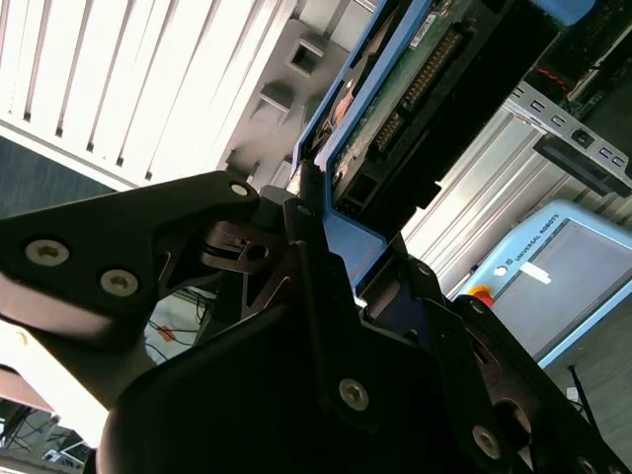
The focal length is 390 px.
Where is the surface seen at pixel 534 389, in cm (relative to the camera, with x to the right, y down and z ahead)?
(5.5, 3.9, 9.7)

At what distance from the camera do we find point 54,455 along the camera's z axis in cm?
205.6

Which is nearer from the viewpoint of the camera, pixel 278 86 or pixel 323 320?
pixel 323 320

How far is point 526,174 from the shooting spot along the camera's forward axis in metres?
0.506

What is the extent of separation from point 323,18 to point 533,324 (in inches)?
21.13

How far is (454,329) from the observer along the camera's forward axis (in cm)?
9.7

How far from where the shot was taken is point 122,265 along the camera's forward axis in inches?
2.82

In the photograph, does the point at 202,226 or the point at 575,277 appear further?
the point at 575,277

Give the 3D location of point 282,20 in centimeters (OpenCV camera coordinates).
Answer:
(-3.5, -23.4, 42.3)

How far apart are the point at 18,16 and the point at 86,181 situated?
112.8 cm

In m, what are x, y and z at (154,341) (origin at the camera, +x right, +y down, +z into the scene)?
(-0.675, 0.449, 1.637)

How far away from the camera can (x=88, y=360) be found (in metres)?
0.065

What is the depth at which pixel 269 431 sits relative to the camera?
6.1 cm

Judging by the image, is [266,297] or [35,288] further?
[266,297]

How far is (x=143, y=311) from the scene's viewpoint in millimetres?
67

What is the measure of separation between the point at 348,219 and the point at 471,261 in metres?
0.506

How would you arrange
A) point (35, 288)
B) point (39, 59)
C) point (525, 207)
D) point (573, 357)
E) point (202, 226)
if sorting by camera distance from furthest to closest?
point (573, 357)
point (525, 207)
point (39, 59)
point (202, 226)
point (35, 288)

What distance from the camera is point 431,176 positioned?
0.413 feet

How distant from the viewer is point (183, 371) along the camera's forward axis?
0.206 ft

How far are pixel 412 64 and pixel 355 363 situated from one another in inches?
3.69

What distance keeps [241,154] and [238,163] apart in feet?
0.042

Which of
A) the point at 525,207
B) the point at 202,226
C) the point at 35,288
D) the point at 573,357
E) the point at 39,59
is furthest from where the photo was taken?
the point at 573,357

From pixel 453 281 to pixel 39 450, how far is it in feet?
8.390
